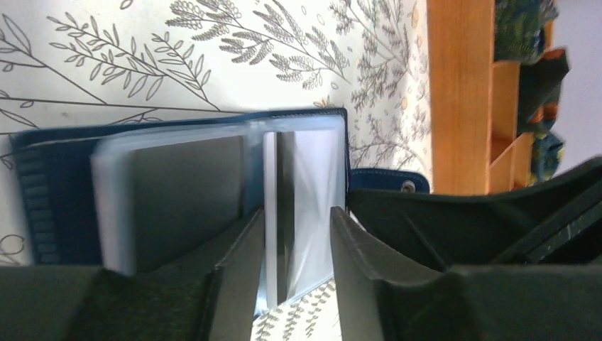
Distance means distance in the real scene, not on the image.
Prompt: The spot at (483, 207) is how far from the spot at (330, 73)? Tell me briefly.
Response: Somewhere around 0.108 m.

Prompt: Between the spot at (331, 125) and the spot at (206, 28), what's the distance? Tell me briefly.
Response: About 0.082 m apart.

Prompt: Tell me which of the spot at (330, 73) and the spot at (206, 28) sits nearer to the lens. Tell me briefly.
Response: The spot at (206, 28), I think.

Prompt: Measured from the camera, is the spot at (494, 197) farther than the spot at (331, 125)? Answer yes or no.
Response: no

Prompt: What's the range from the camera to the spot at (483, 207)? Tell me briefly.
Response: 0.143 m.

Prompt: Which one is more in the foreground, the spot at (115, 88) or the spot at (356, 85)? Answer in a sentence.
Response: The spot at (115, 88) is in front.

